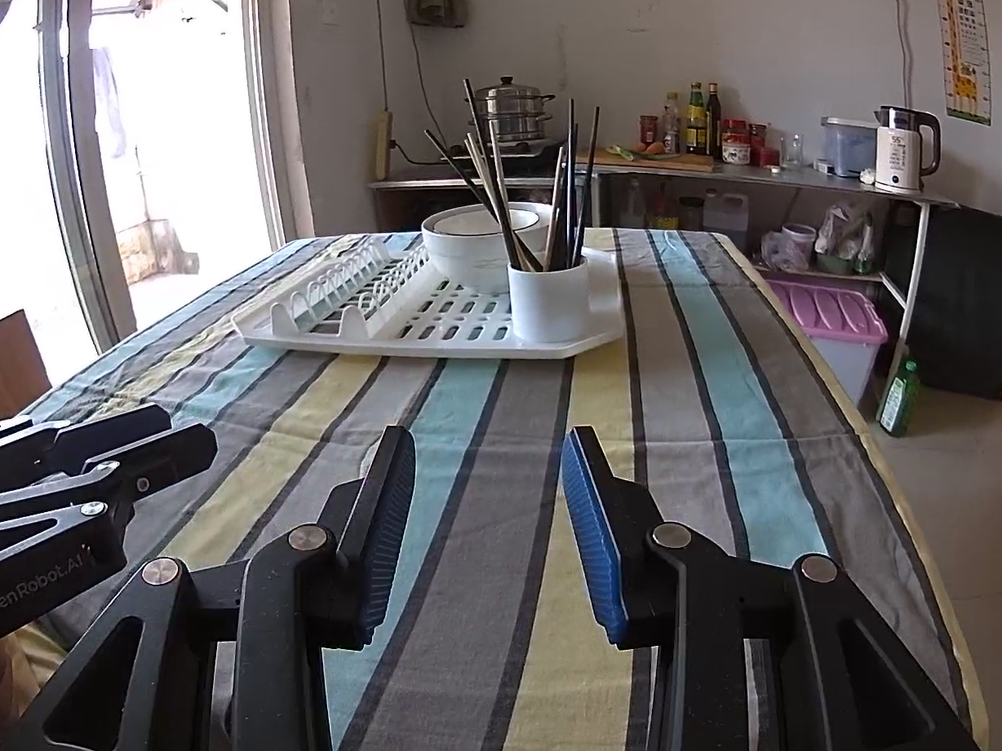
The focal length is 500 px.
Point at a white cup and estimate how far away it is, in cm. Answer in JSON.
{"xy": [549, 303], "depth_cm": 39.7}
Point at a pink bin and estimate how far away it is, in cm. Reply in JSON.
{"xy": [844, 325], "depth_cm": 118.6}
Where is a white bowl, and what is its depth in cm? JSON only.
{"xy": [467, 249], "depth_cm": 48.7}
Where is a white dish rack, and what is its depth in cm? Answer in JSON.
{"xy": [386, 303], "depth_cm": 49.2}
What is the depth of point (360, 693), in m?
0.157
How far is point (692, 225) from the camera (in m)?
1.595
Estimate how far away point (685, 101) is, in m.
1.543
